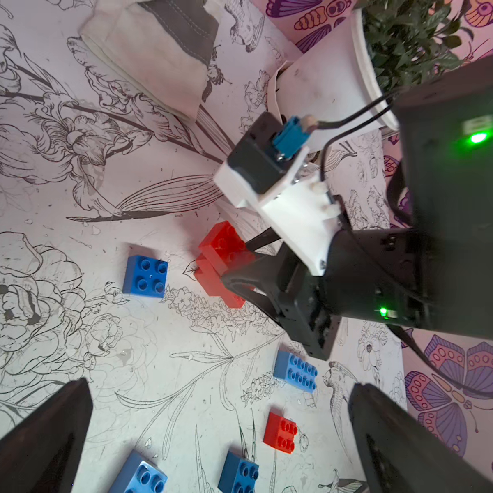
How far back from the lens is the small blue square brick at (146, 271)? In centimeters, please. 24.2 cm
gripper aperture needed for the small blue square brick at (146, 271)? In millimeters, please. 34 mm
